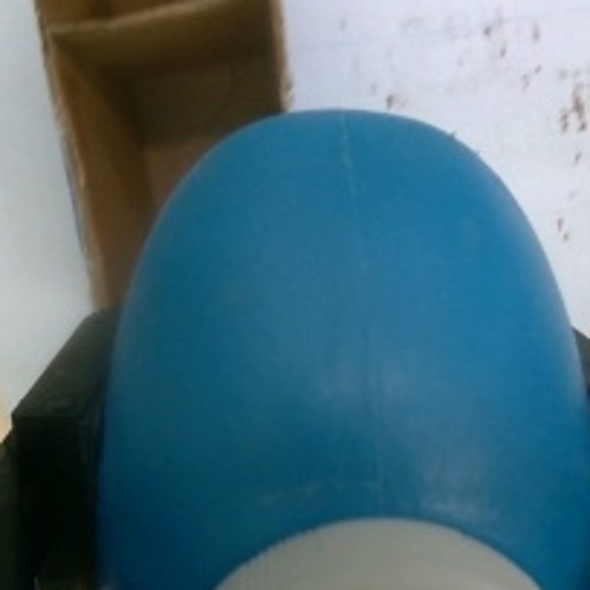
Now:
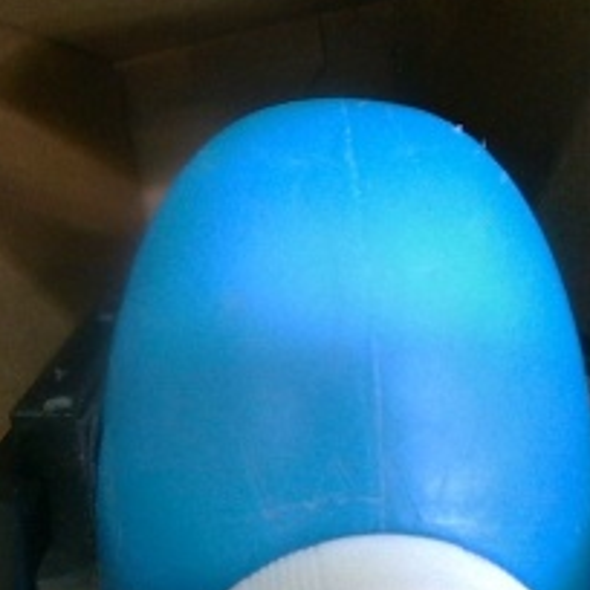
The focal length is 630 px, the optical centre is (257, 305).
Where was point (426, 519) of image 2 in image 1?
moved
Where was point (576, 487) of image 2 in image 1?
moved
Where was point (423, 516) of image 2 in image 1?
moved
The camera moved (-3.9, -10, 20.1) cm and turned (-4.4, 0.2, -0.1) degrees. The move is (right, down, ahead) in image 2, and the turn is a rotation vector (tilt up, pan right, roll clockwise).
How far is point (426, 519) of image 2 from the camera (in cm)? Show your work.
Match in image 1: it moved, so can't triangulate
Depth by eye ≈ 6.3 cm
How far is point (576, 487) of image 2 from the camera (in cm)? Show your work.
Match in image 1: it moved, so can't triangulate
Depth by eye ≈ 7.0 cm
